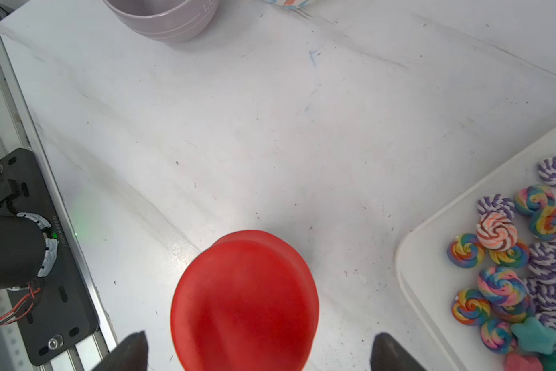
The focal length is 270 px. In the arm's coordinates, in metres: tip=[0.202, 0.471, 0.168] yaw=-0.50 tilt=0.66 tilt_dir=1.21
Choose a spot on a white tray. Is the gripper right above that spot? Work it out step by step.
White tray: at (428, 285)
Where the gripper would land: (265, 331)
Gap right in the picture ≈ 0.124 m
Gap up in the picture ≈ 0.006 m
Picture right, in the arm's axes = (cos(yaw), sin(yaw)) = (cos(-0.50), sin(-0.50)) = (0.878, -0.479)
Picture up, in the arm's axes = (-sin(yaw), cos(yaw)) = (0.479, 0.878)
Move = gap right * picture right + gap up * picture up = 0.124 * (0.878, -0.479) + 0.006 * (0.479, 0.878) = (0.112, -0.054) m
Goal = tip + move = (0.202, 0.471) + (0.112, -0.054) = (0.314, 0.417) m
Distance to move = sqrt(0.112^2 + (-0.054)^2) = 0.124 m
Lined up (within 0.02 m)? 0.124 >= 0.02, so no
